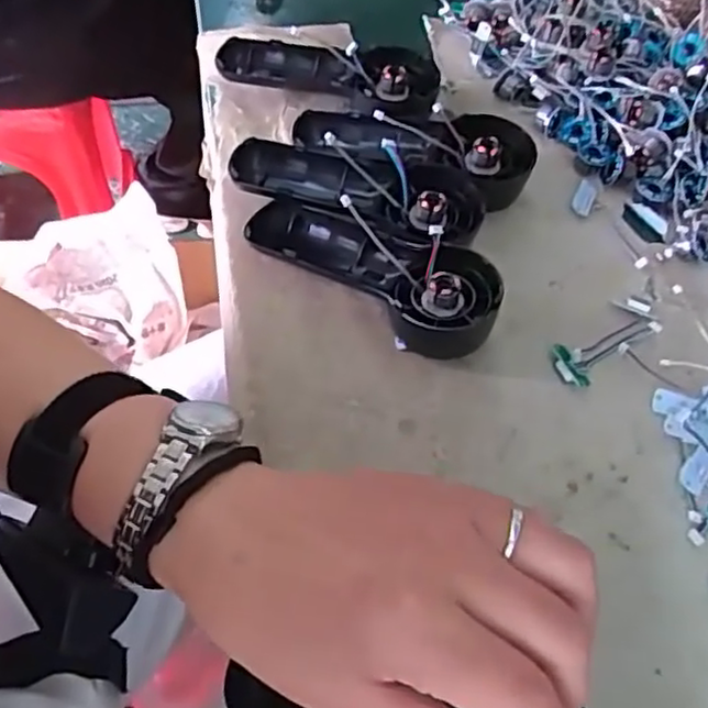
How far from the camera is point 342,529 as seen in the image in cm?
23.3

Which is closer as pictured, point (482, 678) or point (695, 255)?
point (482, 678)

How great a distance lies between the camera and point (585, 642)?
0.23 metres

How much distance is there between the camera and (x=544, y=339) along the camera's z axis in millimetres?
420

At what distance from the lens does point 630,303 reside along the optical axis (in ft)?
1.43

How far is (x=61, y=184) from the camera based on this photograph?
98.7 cm

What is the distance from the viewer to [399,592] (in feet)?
0.69

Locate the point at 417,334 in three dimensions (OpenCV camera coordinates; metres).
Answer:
(0.035, -0.011, 0.404)

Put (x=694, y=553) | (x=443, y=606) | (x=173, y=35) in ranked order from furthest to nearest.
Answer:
1. (x=173, y=35)
2. (x=694, y=553)
3. (x=443, y=606)

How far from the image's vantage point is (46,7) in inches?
28.65

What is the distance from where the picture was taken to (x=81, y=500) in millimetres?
272

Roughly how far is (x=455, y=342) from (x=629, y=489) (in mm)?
116

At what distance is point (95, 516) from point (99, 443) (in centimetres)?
2.7

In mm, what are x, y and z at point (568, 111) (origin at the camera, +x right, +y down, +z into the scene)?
(151, -171, 507)

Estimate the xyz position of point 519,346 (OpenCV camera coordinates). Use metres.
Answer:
(0.094, -0.005, 0.417)

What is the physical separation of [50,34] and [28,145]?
22.0 cm

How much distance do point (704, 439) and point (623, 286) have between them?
10.2cm

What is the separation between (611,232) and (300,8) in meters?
0.31

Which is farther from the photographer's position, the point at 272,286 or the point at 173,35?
the point at 173,35

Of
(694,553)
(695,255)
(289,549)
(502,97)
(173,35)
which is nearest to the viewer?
(289,549)

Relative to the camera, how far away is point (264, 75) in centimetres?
48.6

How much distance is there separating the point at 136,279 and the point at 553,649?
2.488 ft

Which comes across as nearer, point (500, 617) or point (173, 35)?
point (500, 617)
